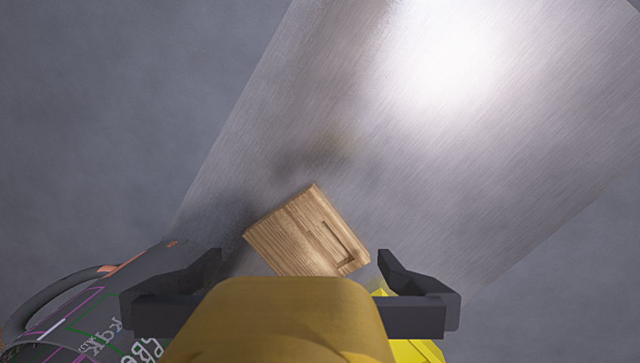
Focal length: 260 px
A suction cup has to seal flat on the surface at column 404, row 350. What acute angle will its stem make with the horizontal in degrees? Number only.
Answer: 90
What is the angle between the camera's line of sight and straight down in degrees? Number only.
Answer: 20
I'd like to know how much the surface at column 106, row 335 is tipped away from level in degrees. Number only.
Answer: 90
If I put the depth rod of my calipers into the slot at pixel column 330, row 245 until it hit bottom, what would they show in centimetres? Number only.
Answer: 0.9
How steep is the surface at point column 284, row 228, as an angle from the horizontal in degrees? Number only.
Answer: 0
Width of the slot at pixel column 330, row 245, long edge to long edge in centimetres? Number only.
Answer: 1.8
